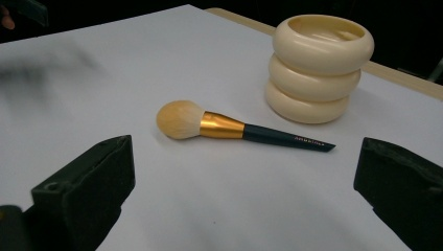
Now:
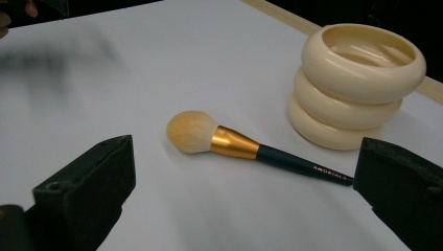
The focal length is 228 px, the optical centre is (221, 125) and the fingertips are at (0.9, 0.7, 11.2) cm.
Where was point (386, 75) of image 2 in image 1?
[344, 48]
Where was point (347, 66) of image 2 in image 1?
[312, 44]
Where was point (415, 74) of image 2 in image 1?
[366, 48]
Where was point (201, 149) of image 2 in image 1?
[190, 133]
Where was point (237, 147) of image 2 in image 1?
[224, 128]
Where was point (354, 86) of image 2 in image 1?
[320, 60]
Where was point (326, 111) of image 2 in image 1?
[300, 88]
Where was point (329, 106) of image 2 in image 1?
[302, 82]
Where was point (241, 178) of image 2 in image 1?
[231, 155]
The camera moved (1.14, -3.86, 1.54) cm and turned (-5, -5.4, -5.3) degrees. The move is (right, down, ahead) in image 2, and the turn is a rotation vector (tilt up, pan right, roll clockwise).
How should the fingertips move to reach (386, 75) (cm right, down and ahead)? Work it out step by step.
Match in image 1: (344, 48)
Lens distortion: small
With the camera's turn undone = (344, 48) rotated by (5, 5.4, 5.3) degrees = (387, 34)
Shift in y = 34 - 75 = -41 px
Pixels from centre = 34 - 125 = -91 px
Depth = (focal length · move down - pixels from centre · move ahead) / shift = (228 · (-3.86) - (-91) · 1.54) / (-41) = (-880.08 - (-140.14)) / (-41) = -739.94 / (-41) = 18.0 cm
Right of the camera ≈ 13.2 cm
Down from the camera ≈ -4.0 cm
Offset = (right, down, depth) - fingertips = (13.2, -4.0, 18.0) - (0.9, 0.7, 11.2) = (12.3, -4.7, 6.8) cm
Between the fingers? no
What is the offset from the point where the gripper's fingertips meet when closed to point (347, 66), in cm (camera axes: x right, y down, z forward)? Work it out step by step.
Match in image 1: (312, 44)
Lens distortion: small
With the camera's turn undone = (312, 44) rotated by (5, 5.4, 5.3) degrees = (351, 27)
Shift in y = 27 - 66 = -39 px
Pixels from centre = 27 - 125 = -98 px
Depth = (focal length · move down - pixels from centre · move ahead) / shift = (228 · (-3.86) - (-98) · 1.54) / (-39) = (-880.08 - (-150.92)) / (-39) = -729.16 / (-39) = 18.7 cm
Right of the camera ≈ 10.5 cm
Down from the camera ≈ -4.9 cm
Offset = (right, down, depth) - fingertips = (10.5, -4.9, 18.7) - (0.9, 0.7, 11.2) = (9.6, -5.6, 7.5) cm
Between the fingers? no
